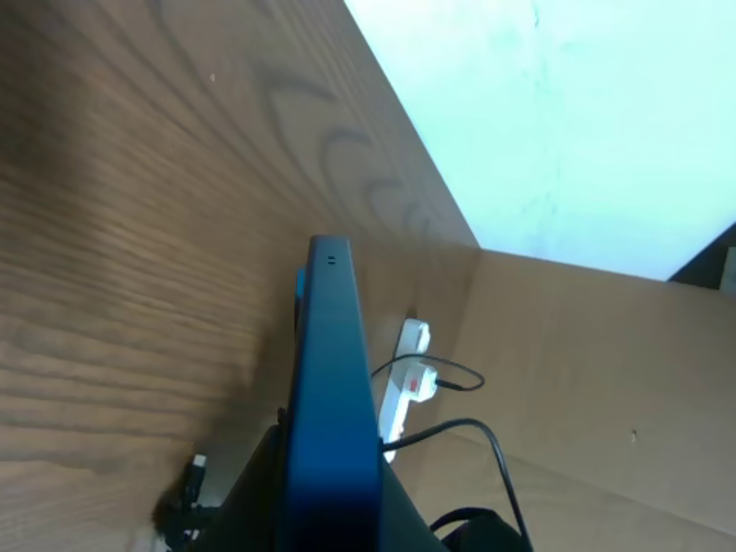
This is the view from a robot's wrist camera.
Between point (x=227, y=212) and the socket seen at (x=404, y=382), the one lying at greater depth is the socket seen at (x=404, y=382).
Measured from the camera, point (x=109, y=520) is 26.9 centimetres away.
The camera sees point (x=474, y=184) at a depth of 74.2 centimetres.
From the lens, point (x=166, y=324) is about 27.9 centimetres away.
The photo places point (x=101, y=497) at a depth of 26.1 centimetres.
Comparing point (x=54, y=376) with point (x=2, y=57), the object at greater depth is point (x=54, y=376).
